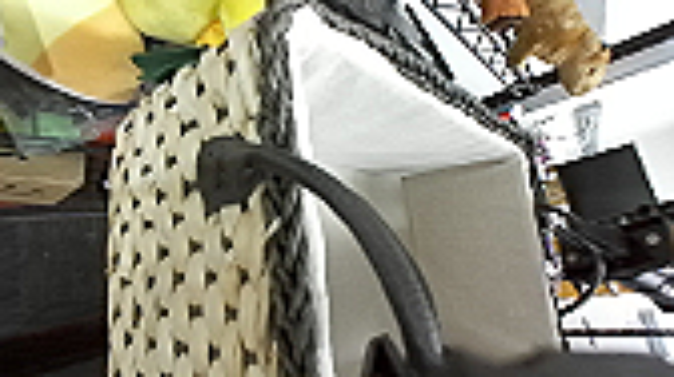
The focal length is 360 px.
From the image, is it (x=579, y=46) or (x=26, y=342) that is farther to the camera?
(x=26, y=342)

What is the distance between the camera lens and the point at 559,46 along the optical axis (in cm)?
48.7

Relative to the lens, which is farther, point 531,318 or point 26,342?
point 26,342

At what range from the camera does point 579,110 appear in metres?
1.984

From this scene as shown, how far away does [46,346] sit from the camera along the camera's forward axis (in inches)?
31.88

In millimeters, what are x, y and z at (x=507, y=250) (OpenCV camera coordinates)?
(205, 61, 420)

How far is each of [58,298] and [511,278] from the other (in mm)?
978

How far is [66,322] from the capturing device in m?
0.851

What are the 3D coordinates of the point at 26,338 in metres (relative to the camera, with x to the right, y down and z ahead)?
(-0.673, 0.309, 0.785)

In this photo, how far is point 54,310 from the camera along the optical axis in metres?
0.839

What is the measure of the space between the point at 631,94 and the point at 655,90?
13.5 cm

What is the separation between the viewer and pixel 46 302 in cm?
83.3

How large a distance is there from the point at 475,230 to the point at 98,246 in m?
0.951

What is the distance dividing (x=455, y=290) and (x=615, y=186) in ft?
5.373

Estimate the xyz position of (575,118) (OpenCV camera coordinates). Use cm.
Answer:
(140.8, -46.5, 206.8)

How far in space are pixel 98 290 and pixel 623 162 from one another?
2075 millimetres

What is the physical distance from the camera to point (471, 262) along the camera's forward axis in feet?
1.427

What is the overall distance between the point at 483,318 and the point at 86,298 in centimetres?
93.4

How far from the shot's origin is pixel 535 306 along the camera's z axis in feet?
1.332

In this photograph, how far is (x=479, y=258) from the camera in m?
0.431
